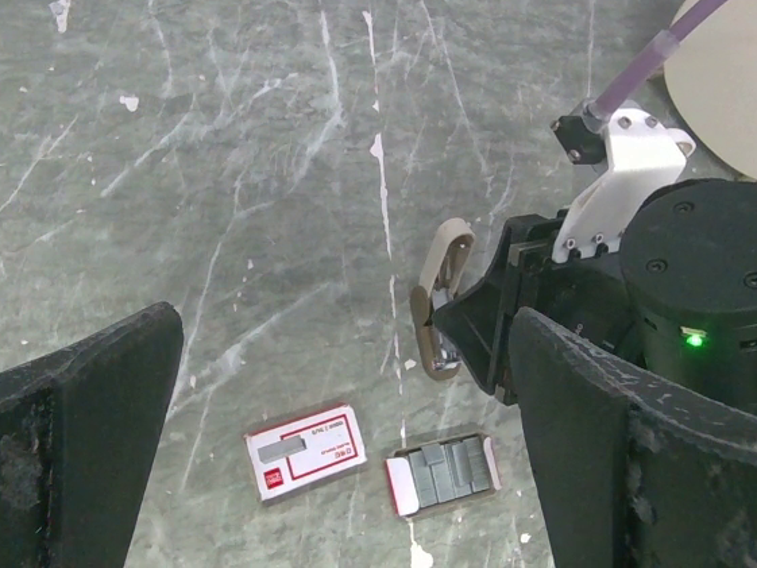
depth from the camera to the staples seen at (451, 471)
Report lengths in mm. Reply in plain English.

The staples seen at (451, 471) is at a depth of 384 millimetres.

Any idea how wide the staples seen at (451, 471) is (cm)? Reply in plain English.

A grasp on the staples seen at (451, 471) requires a jaw opening of about 4.0 centimetres.

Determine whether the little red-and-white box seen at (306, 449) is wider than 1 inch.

yep

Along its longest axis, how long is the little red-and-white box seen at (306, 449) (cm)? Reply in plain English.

In real life, the little red-and-white box seen at (306, 449) is about 6.7 centimetres long.

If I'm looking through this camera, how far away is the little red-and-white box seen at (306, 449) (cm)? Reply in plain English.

In camera coordinates, the little red-and-white box seen at (306, 449) has a depth of 34.9 centimetres.

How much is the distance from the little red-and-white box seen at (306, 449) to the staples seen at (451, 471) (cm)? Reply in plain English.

Straight-line distance, the little red-and-white box seen at (306, 449) to the staples seen at (451, 471): 10.2 centimetres.

